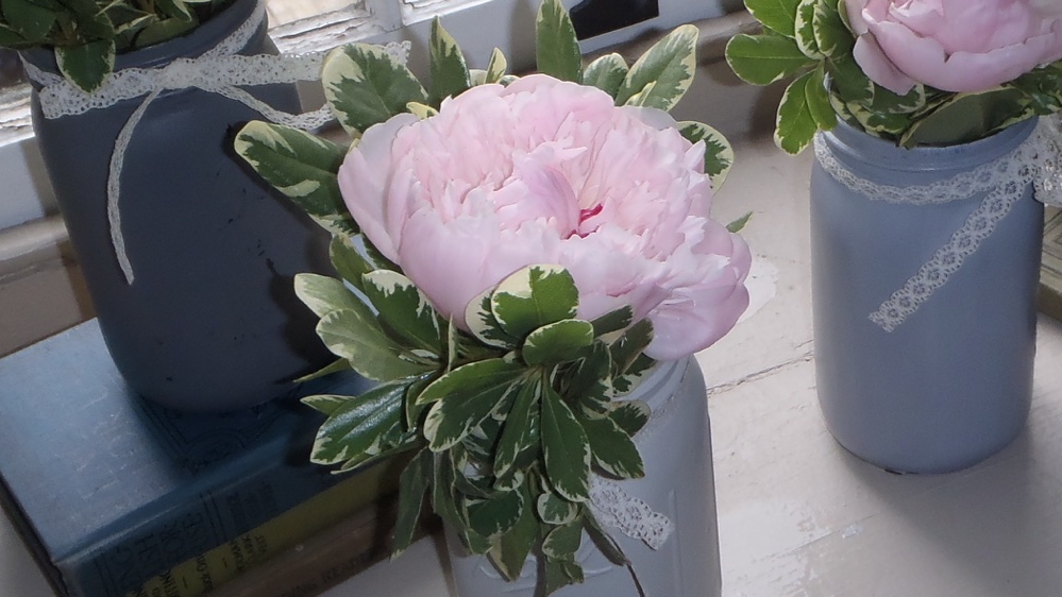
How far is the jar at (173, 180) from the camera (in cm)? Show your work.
Endpoints: (147, 46), (242, 407)
Actual span ~ 12.9 cm
Span in the image = sqrt((242 - 147)**2 + (407 - 46)**2) = 373 px
Focal length ~ 1760 px
Depth = focal length * actual span / span in the image = 1760 * 12.9 / 373 = 60.9 cm
